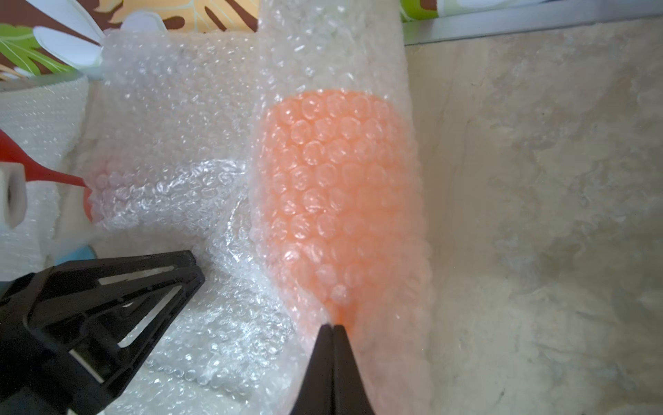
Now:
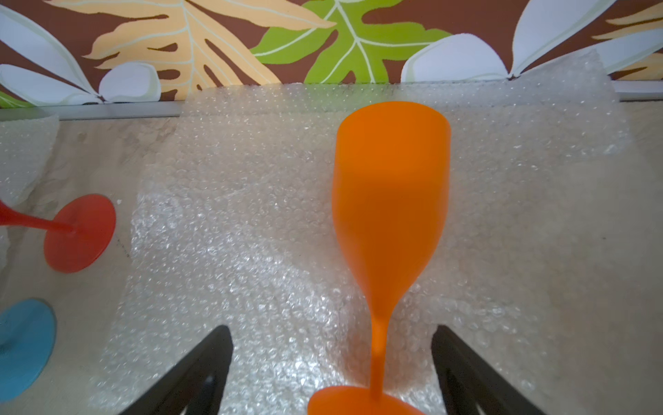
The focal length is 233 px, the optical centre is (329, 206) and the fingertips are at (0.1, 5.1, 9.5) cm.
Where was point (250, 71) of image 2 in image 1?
[251, 7]
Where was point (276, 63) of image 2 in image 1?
out of view
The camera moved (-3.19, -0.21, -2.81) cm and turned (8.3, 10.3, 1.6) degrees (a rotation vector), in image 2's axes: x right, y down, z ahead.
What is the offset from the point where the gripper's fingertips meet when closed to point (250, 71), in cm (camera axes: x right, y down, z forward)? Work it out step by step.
In image 1: (251, 7)
Lens distortion: small
Without the rotation = (251, 7) rotated by (-8.3, -10.3, -1.6) degrees = (207, 50)
Parallax in x = 207 - 250 = -43 px
Pixels from centre = 207 - 329 = -122 px
Depth = (focal length · move right - pixels from centre · move ahead) / parallax = (233 · (-3.19) - (-122) · (-2.81)) / (-43) = (-743.27 - 342.82) / (-43) = -1086.09 / (-43) = 25.3 cm
Right of the camera ≈ -8.6 cm
Down from the camera ≈ -13.7 cm
From the fingertips = (right, down, depth) - fingertips = (-8.6, -13.7, 25.3) - (0.1, 5.1, 9.5) = (-8.7, -18.8, 15.8) cm
Would closing now pinch that exact spot? no
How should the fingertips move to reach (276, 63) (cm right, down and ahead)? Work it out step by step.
In image 1: out of view, so can't triangulate
Estimated depth ≈ 24.7 cm
Right of the camera ≈ -5.7 cm
Down from the camera ≈ -14.1 cm
From the fingertips = (right, down, depth) - fingertips = (-5.7, -14.1, 24.7) - (0.1, 5.1, 9.5) = (-5.8, -19.2, 15.2) cm
Would closing now pinch that exact spot? no
